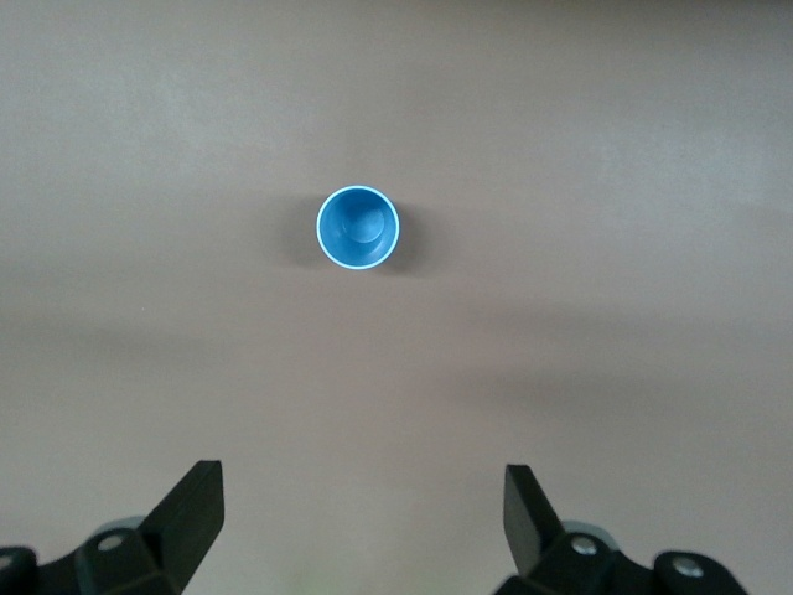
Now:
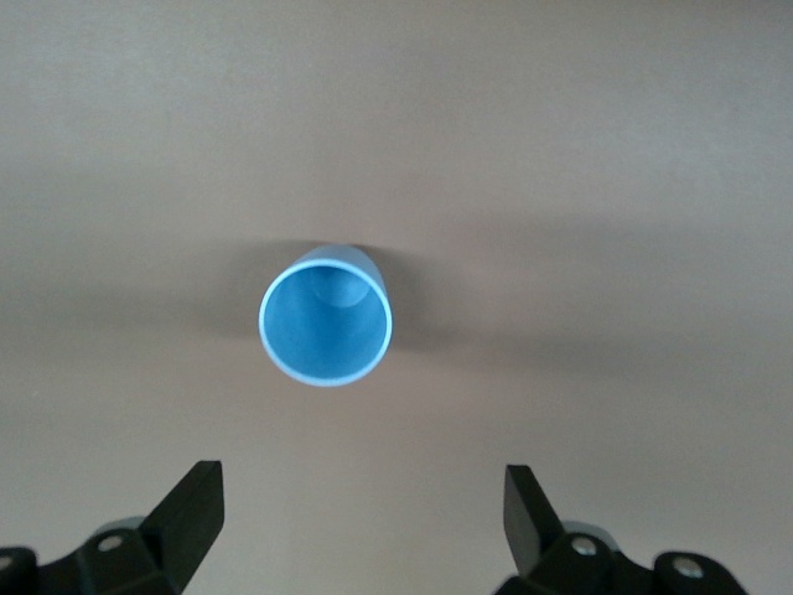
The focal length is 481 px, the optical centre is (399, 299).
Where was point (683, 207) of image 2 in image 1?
[594, 172]
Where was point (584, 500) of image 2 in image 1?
[542, 397]
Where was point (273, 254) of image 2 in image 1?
[317, 205]
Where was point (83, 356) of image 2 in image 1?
[181, 279]
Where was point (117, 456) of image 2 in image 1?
[197, 359]
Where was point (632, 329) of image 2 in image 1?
[567, 259]
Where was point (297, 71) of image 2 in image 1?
[338, 84]
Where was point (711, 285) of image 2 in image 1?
[620, 228]
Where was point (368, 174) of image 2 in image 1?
[382, 150]
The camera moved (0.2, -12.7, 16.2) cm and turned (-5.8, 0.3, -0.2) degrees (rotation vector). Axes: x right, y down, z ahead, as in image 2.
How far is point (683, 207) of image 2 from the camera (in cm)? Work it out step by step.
Match in image 1: (594, 172)
Lens distortion: small
With the camera's turn undone = (594, 172) rotated by (5.8, -0.3, 0.2) degrees = (598, 119)
Disparity in y = 119 - 207 = -88 px
Pixels from centre = 119 - 299 = -180 px
Depth = (focal length · move down - pixels from centre · move ahead) / disparity = (481 · (-12.7) - (-180) · 16.2) / (-88) = (-6108.7 - (-2916)) / (-88) = -3192.7 / (-88) = 36.3 cm
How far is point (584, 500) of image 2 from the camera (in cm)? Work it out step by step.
Match in image 1: (542, 397)
Lens distortion: small
With the camera's turn undone = (542, 397) rotated by (5.8, -0.3, 0.2) degrees = (537, 348)
Disparity in y = 348 - 500 = -152 px
Pixels from centre = 348 - 299 = 49 px
Depth = (focal length · move down - pixels from centre · move ahead) / disparity = (481 · (-12.7) - 49 · 16.2) / (-152) = (-6108.7 - 793.8) / (-152) = -6902.5 / (-152) = 45.4 cm
